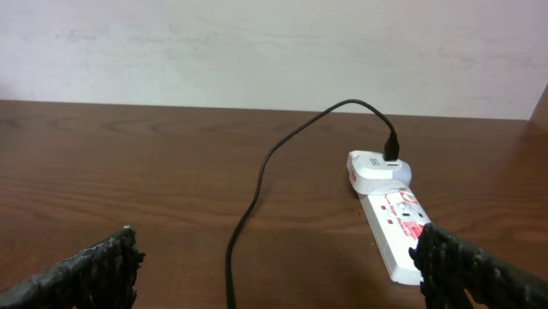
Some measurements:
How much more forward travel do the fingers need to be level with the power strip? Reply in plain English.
Roughly 17.6 cm.
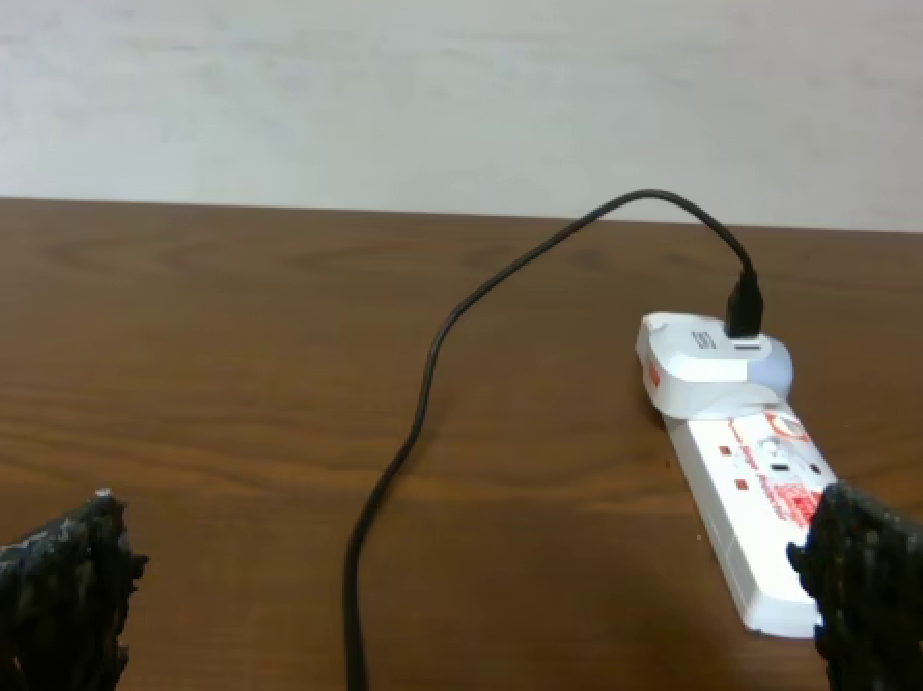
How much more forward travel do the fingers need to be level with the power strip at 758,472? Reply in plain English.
Roughly 17.5 cm.
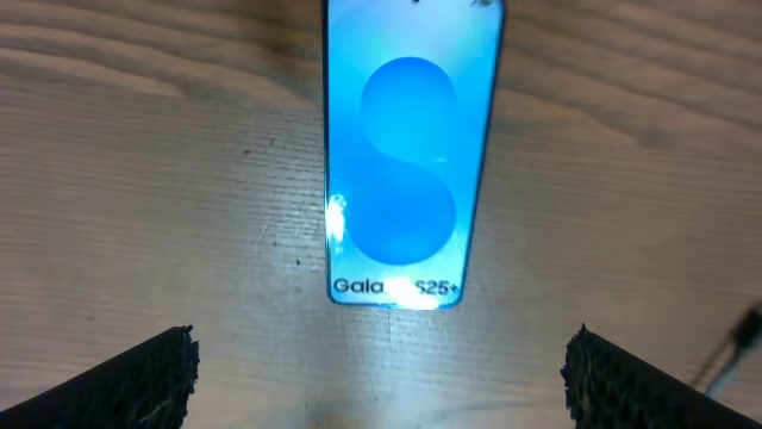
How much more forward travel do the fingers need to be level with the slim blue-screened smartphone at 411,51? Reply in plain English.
Roughly 10.7 cm.
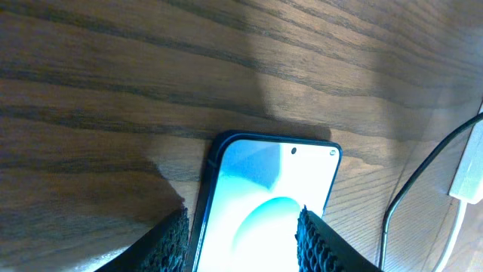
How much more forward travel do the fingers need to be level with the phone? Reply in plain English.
Roughly 1.7 cm.
